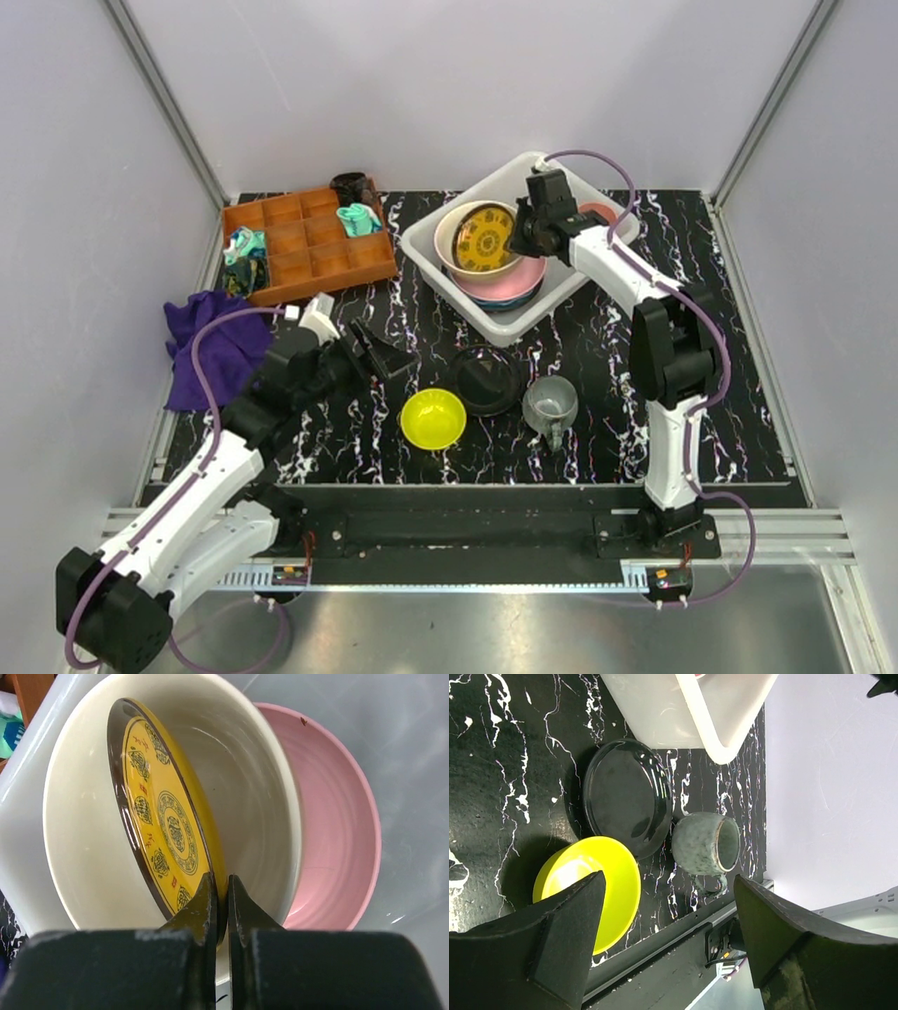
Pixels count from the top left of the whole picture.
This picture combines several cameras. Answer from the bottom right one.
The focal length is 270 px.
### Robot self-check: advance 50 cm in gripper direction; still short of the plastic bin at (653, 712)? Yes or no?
No

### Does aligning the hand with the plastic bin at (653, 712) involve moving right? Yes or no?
No

